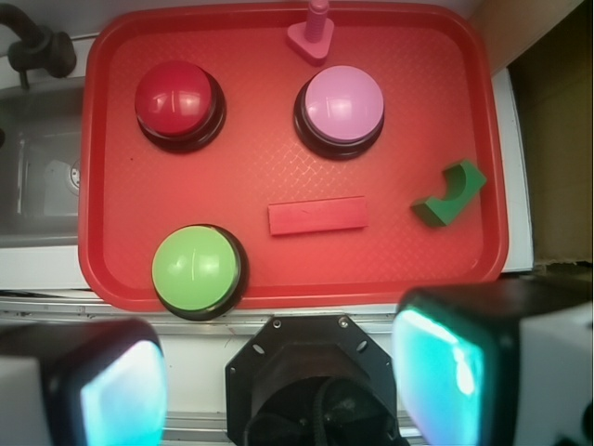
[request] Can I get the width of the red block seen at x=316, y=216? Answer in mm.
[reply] About 29 mm.
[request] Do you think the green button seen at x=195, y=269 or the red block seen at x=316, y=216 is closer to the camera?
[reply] The green button.
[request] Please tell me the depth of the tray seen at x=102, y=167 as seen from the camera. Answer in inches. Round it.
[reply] About 12 in.
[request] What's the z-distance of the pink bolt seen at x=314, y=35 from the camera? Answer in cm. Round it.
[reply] About 29 cm.
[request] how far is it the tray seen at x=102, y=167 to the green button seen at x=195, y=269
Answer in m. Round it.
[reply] About 0.15 m.
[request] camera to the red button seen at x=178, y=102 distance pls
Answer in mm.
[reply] About 269 mm.
